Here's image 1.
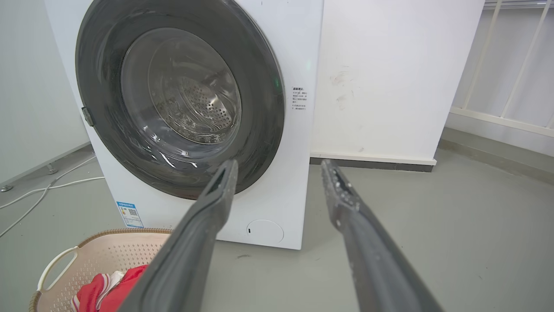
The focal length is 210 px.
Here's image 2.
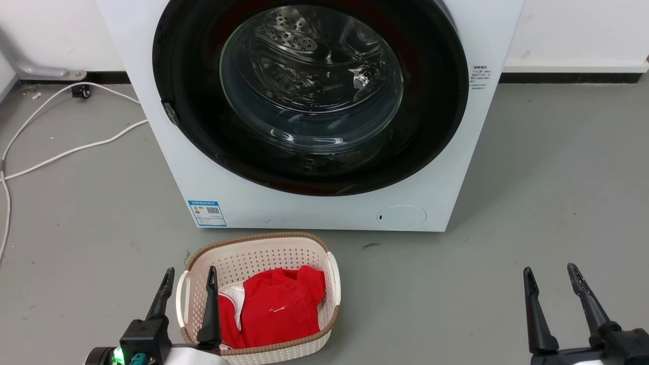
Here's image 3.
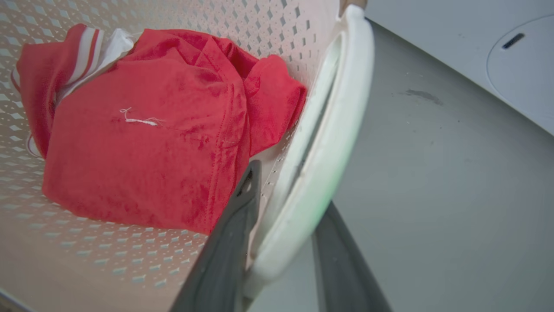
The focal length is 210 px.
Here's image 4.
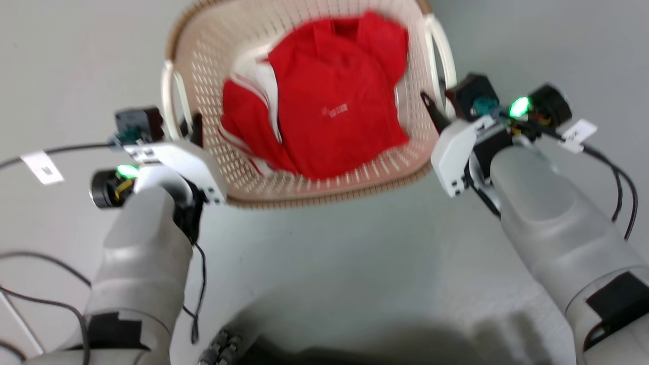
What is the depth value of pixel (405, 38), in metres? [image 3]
0.25

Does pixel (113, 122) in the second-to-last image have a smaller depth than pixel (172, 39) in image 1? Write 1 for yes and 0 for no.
1

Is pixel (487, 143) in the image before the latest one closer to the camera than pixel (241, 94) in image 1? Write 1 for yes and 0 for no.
1

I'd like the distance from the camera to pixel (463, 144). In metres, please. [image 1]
1.33

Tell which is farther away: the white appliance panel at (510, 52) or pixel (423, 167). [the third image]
pixel (423, 167)

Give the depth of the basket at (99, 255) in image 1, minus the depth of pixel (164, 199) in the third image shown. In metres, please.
0.39

